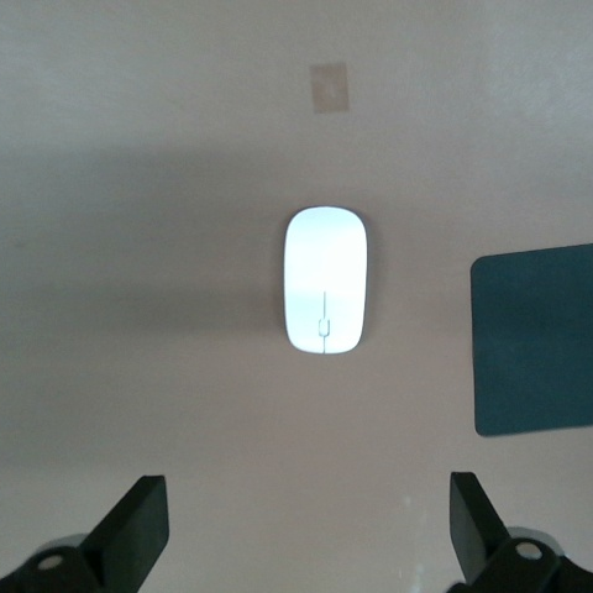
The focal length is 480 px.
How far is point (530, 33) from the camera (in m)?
0.302
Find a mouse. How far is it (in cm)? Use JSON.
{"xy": [325, 266], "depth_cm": 34.7}
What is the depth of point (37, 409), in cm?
40.1
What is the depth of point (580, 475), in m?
0.426
